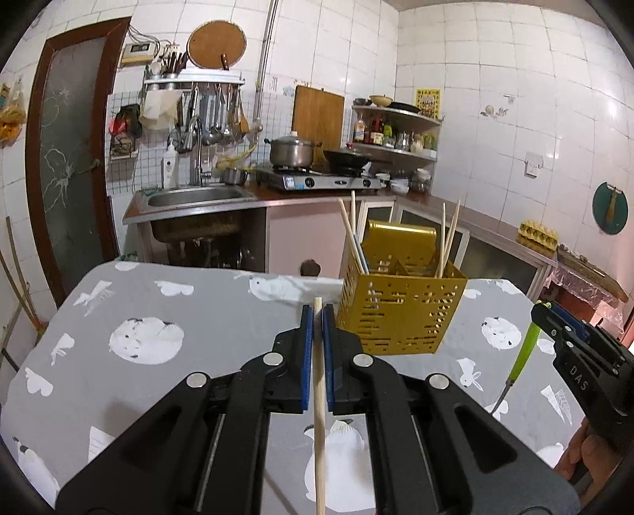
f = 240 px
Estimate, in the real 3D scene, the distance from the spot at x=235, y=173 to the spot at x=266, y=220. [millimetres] Roughly 466 mm
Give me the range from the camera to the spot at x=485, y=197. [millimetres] Roughly 1516 mm
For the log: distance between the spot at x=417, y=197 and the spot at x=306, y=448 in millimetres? Roughly 1695 mm
